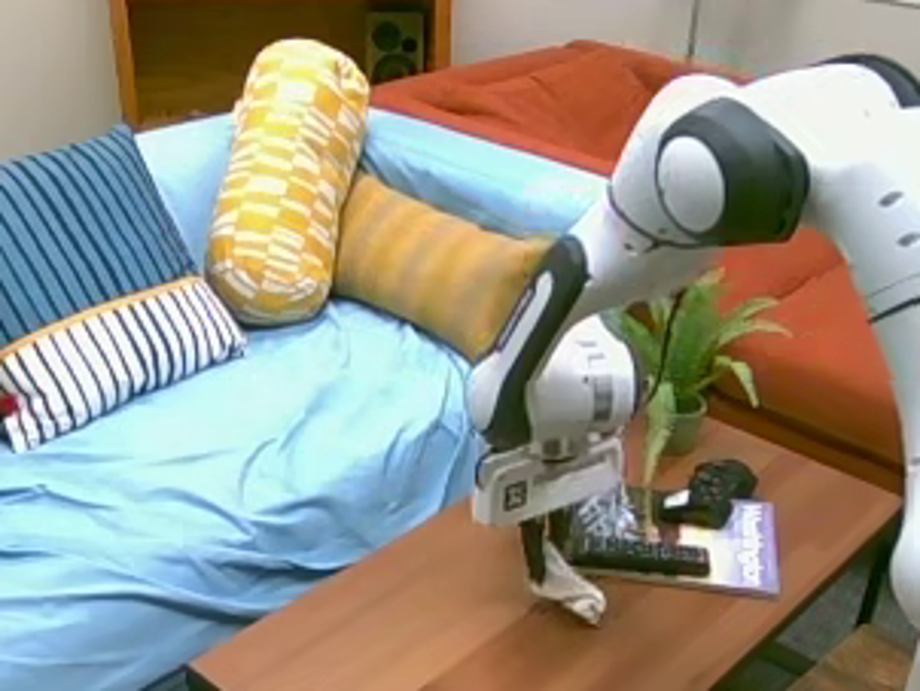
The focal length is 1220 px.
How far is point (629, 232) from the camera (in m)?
1.016
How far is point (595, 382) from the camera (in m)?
1.189
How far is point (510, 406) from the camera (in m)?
1.161
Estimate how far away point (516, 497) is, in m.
1.334
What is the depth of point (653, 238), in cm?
100.4
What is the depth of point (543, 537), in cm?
139.3
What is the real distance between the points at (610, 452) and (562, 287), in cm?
36.2
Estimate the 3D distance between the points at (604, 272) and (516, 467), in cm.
32.3
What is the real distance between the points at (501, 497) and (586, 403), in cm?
17.6
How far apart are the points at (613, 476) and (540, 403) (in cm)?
27.6
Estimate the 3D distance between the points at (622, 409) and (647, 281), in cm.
19.6
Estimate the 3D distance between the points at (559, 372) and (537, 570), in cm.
30.9
